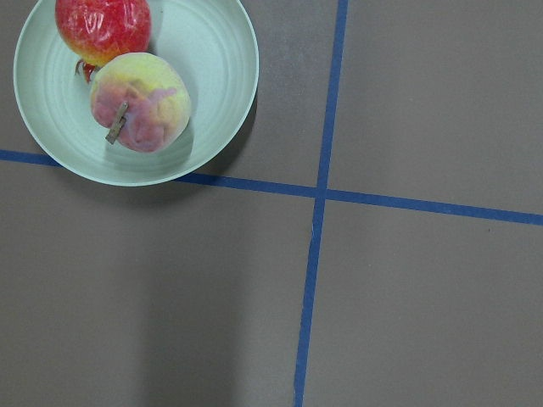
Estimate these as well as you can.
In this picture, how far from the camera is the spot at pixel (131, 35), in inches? 13.7 inches.
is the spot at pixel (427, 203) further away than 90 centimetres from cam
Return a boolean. False
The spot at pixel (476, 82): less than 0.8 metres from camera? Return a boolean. True
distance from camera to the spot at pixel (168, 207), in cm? 38.8 centimetres.
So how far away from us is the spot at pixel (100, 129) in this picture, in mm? 387 millimetres.
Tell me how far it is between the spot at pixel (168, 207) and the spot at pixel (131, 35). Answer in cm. 16.1 centimetres.
